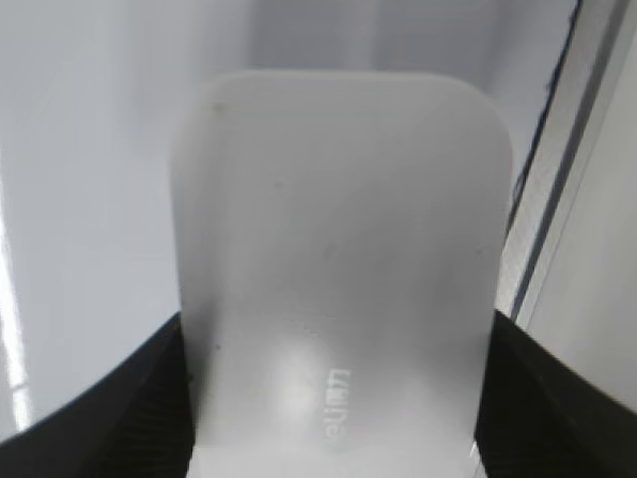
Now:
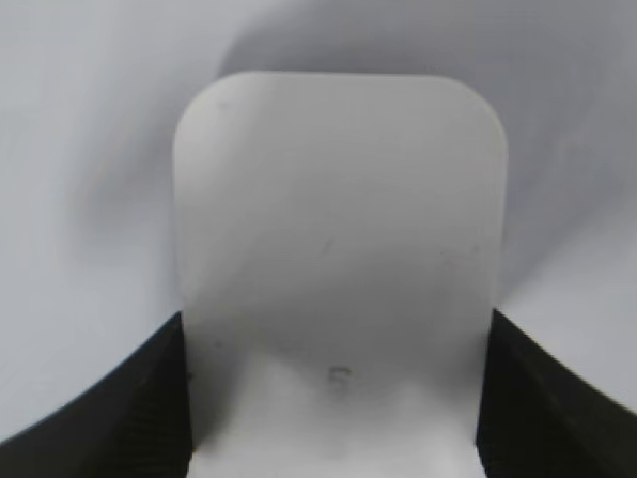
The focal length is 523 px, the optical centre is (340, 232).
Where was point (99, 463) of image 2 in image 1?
on the gripper
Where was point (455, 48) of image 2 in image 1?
out of view
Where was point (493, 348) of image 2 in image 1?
on the gripper
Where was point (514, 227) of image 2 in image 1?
out of view
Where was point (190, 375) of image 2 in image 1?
on the gripper
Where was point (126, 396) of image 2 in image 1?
on the gripper
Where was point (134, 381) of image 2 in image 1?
on the gripper
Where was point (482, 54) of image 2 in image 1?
out of view
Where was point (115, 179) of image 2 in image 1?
out of view
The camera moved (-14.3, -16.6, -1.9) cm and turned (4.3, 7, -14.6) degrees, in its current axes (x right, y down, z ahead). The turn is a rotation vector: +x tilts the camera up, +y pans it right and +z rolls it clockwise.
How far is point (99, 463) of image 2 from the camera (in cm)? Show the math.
Match in image 1: it moves with the camera, so can't triangulate
Depth ~ 6.7 cm
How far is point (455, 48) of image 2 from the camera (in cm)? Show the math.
Match in image 1: out of view, so can't triangulate
Depth ~ 13.6 cm
